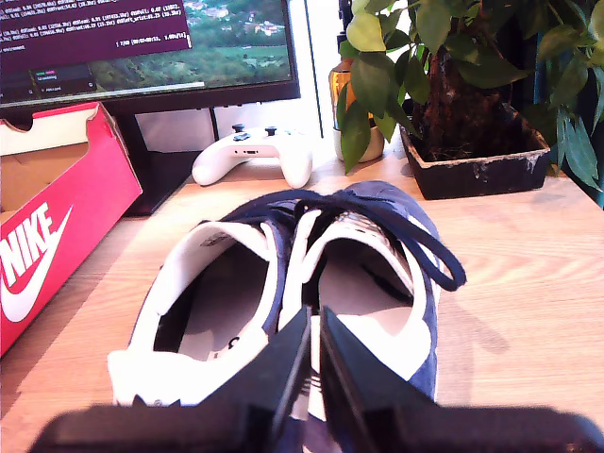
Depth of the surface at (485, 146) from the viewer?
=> Somewhere near 47.3 centimeters.
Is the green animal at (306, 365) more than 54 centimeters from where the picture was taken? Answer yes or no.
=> I can't tell, because I don't see any green animal.
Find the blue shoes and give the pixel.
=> (292, 283)
